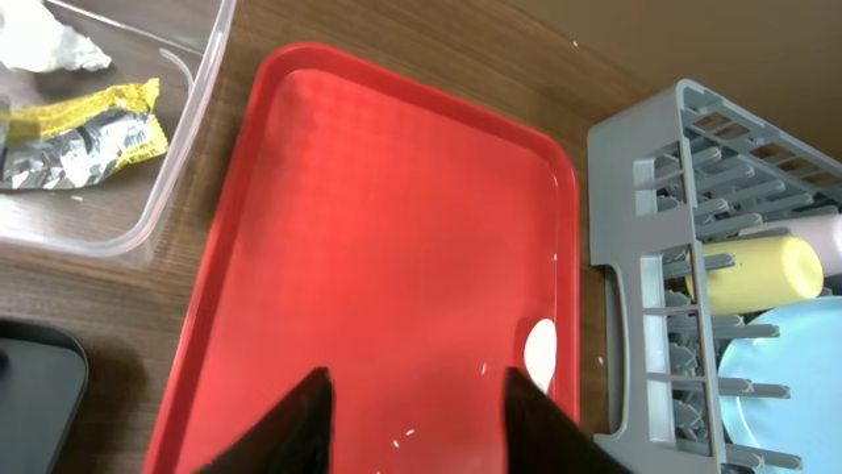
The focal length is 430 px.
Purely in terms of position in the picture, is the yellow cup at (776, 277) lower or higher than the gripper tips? The yellow cup at (776, 277) is higher in the picture.
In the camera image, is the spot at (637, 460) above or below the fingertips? In the camera image, the spot at (637, 460) is below the fingertips.
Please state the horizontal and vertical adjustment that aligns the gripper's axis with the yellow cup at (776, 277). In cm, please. Aligning the claw with the yellow cup at (776, 277) in the tool frame takes 30.3 centimeters to the right and 11.6 centimeters down.
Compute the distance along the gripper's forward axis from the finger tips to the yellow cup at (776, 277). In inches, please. About 9.4 inches.
